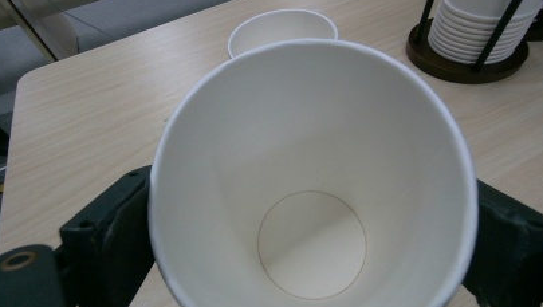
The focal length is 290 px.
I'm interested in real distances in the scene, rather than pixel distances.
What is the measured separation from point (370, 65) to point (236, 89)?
4.0 centimetres

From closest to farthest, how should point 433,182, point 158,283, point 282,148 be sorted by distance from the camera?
1. point 433,182
2. point 282,148
3. point 158,283

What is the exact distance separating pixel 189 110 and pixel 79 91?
1.082 ft

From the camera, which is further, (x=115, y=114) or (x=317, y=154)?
(x=115, y=114)

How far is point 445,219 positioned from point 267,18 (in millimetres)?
192

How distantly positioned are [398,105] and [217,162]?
59mm

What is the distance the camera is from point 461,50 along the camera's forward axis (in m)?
0.269

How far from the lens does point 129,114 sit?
0.991ft

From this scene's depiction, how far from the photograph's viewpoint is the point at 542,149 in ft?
0.743

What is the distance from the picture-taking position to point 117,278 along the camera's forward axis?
63 mm

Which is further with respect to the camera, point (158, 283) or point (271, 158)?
point (158, 283)

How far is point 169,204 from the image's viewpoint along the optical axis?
79 mm

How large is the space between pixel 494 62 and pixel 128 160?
1.148ft

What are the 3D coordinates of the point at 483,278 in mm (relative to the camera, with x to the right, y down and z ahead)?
(49, 29, 68)

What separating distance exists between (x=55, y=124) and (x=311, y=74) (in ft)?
1.058

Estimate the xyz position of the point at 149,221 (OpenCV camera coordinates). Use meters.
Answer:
(-0.030, 0.017, 0.072)

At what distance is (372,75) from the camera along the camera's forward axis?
8.4 centimetres

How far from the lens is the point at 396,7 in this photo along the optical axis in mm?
379

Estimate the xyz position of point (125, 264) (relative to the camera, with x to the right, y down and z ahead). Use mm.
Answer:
(-34, 26, 66)

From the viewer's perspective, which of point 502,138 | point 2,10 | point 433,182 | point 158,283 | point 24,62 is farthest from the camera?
point 24,62

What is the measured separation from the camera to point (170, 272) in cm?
6.5

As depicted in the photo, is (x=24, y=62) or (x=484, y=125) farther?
(x=24, y=62)

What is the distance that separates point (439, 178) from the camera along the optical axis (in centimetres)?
7.5
